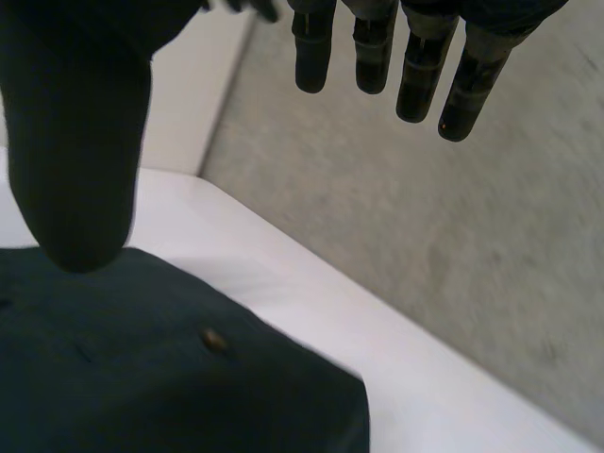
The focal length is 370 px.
> When you look at this photo, can you tell me which of the two, the spot at (x=347, y=232) or the spot at (x=560, y=25), is positioned farther away from the camera that took it?
a) the spot at (x=347, y=232)
b) the spot at (x=560, y=25)
a
> Of the spot at (x=510, y=351) and the spot at (x=348, y=197), which is a longer way from the camera?
a) the spot at (x=348, y=197)
b) the spot at (x=510, y=351)
a
> is the spot at (x=186, y=158) behind the spot at (x=532, y=217) depth-wise
a) Yes
b) No
a
> Please report the distance between the lens and the spot at (x=547, y=39).
a) 0.155 meters
b) 0.277 meters
c) 0.495 meters
c
